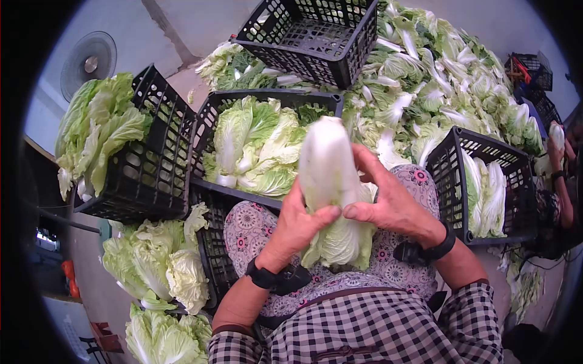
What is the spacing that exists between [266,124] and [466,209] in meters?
0.62

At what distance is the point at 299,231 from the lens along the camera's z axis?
0.762 ft

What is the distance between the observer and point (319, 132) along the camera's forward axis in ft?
0.66

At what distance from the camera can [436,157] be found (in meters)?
0.54

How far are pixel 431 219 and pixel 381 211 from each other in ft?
0.26

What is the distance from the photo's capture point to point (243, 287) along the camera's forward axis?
24.4cm

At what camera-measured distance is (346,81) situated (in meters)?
0.58

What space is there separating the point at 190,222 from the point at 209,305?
0.753 feet

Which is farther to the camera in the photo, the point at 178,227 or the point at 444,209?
the point at 444,209

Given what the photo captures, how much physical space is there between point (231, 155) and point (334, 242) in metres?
0.45

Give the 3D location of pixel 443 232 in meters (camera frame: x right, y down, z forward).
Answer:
(0.188, 0.065, 0.202)

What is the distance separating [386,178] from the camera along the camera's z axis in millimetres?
215

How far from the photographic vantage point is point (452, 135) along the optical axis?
1.365 ft

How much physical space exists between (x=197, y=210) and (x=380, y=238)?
454 mm

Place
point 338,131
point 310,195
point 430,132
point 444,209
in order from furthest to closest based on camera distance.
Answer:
1. point 430,132
2. point 444,209
3. point 310,195
4. point 338,131

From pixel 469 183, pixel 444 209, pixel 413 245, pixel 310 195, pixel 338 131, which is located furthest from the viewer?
pixel 444 209

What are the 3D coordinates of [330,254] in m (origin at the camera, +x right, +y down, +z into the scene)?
(0.037, 0.109, 0.280)

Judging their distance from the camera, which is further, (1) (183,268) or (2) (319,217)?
(1) (183,268)

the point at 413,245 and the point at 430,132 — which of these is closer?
the point at 413,245

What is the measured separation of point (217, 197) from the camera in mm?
602

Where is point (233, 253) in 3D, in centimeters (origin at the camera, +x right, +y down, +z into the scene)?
(-16.1, 14.9, 36.7)

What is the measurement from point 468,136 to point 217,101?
2.757 ft

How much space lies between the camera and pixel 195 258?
14.66 inches
